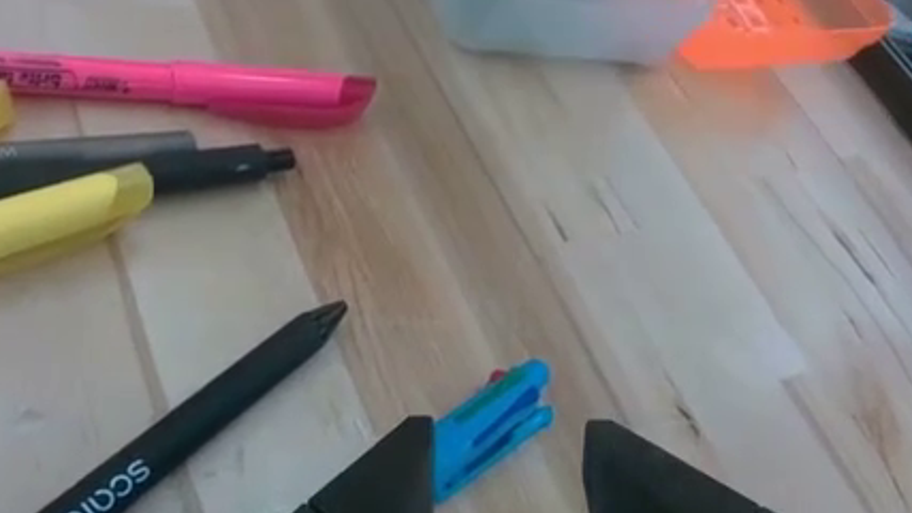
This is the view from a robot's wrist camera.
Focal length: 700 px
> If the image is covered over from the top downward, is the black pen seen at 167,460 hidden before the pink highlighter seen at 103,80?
no
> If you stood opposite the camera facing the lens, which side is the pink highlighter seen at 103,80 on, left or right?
right
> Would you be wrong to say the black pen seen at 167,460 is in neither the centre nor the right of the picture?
no
